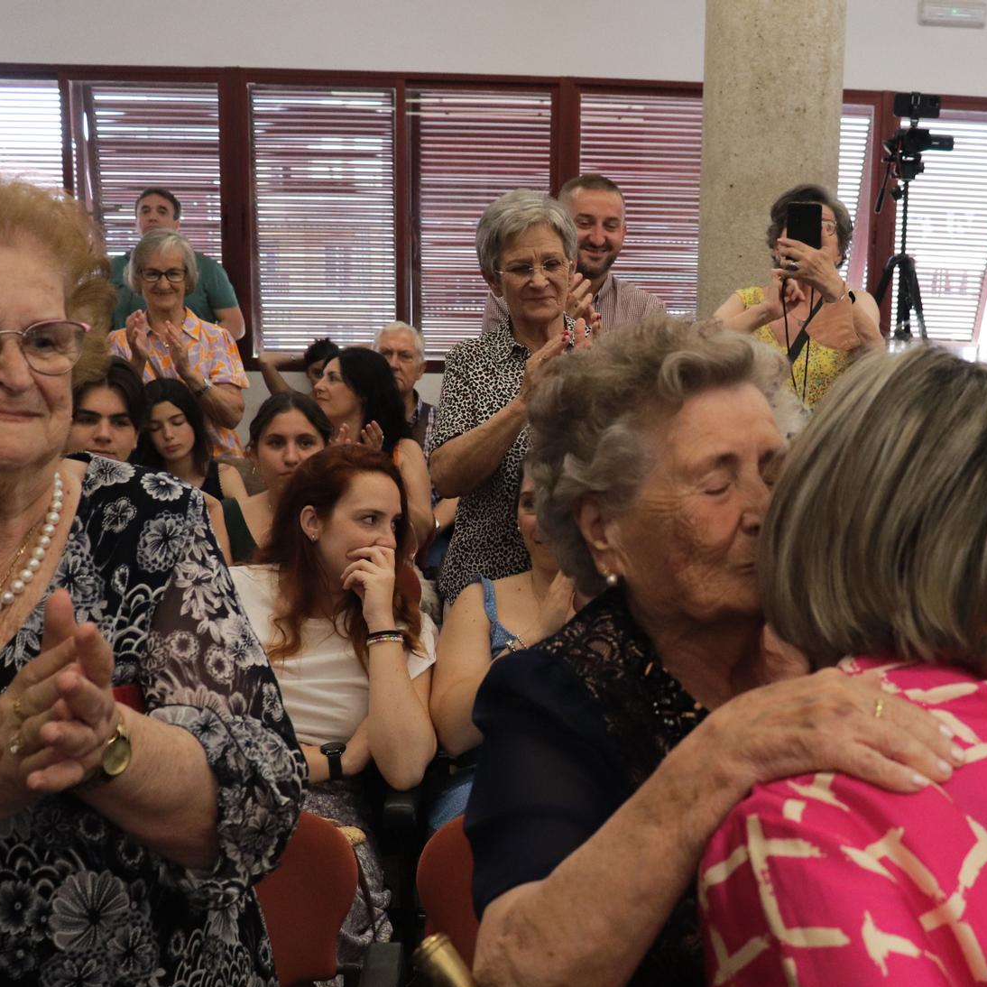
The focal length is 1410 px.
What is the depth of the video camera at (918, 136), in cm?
509.8
